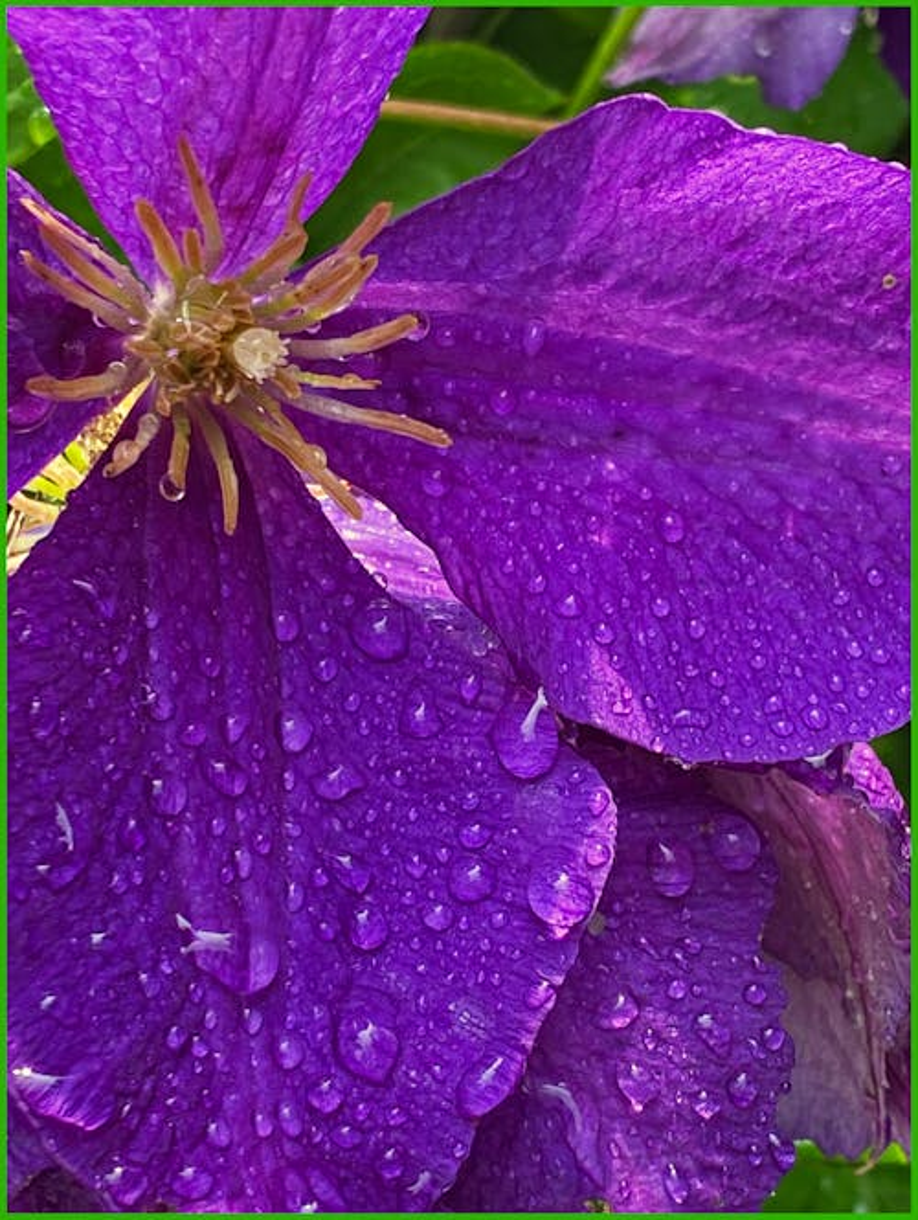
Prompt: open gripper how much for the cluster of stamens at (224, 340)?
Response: Just about 1.0 inches.

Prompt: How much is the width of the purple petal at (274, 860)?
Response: roughly 1.3 inches

